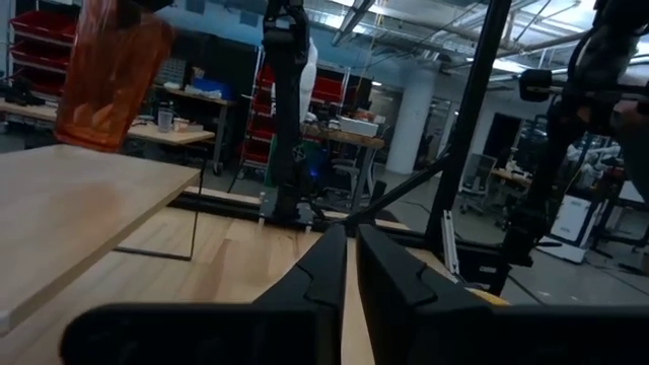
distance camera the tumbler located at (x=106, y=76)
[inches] 14.3 in
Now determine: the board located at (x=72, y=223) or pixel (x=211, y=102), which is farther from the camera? pixel (x=211, y=102)
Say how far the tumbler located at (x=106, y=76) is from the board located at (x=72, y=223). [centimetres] 19.6 cm
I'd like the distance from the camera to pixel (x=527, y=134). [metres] 4.632 m
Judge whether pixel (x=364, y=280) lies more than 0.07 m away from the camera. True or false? true
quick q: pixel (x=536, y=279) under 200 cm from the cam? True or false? false
